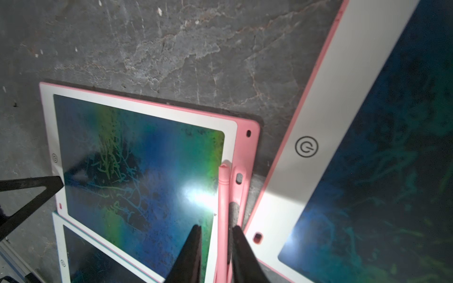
how do i move the hand so it points straight at the pink stylus, left/right and up/down
Report lengths in centimeters. Tell me briefly.
0.2 centimeters to the right and 1.7 centimeters up, roughly.
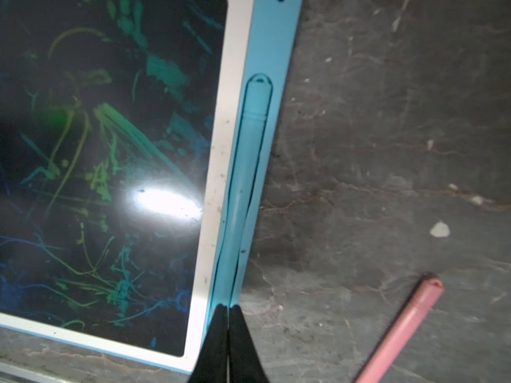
how do i move the hand so it points straight at the pink stylus, left/right and up/down
Report lengths in centimeters. Tell me briefly.
9.2 centimeters to the right and 0.4 centimeters up, roughly.
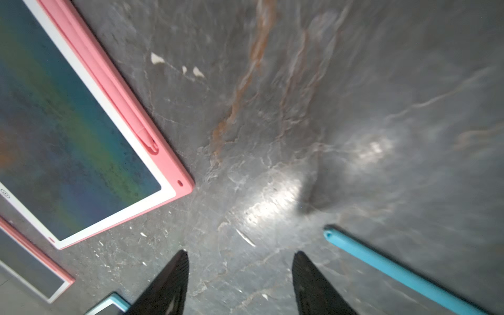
how do i move the hand so it points straight at the glossy pink-rimmed tablet located at (105, 167), left/right and up/down
Report lengths in centimeters. Tell me briefly.
11.3 centimeters to the left and 1.8 centimeters up, roughly.
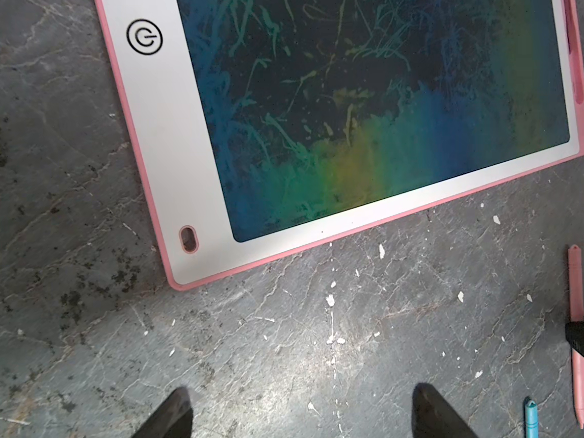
how do i move the hand so it points straight at the round button, left/right and up/down
Report lengths in centimeters. Tell me briefly.
6.1 centimeters to the left and 8.6 centimeters up, roughly.
